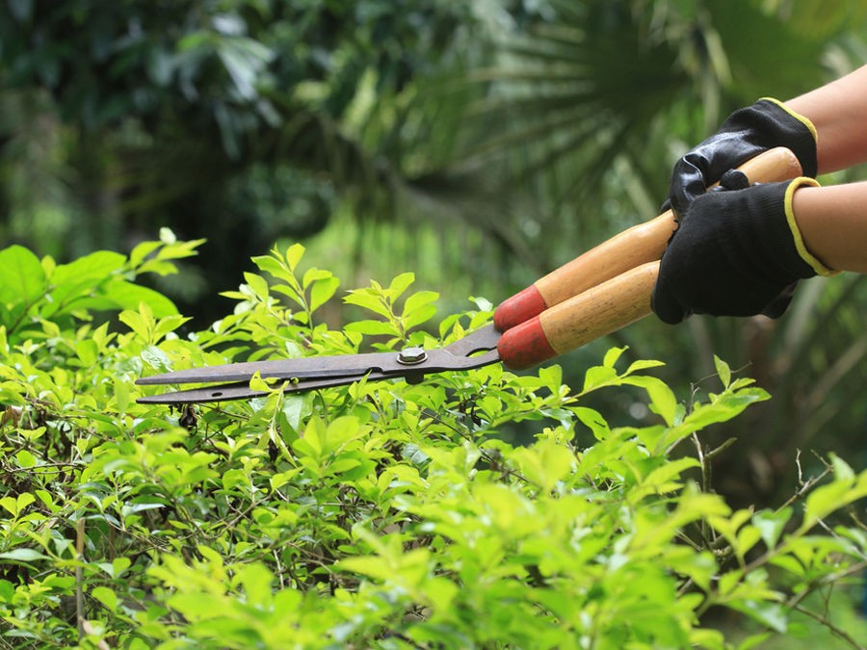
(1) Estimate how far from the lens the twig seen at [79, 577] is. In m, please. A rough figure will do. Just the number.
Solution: 0.93
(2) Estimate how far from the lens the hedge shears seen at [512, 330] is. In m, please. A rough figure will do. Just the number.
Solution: 1.10
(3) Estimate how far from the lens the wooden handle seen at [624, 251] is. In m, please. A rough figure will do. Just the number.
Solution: 1.13
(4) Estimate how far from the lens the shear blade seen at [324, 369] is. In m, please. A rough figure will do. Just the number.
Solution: 1.03
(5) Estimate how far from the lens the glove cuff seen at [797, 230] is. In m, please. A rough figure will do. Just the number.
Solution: 1.04
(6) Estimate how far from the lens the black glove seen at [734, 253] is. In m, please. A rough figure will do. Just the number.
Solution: 1.07
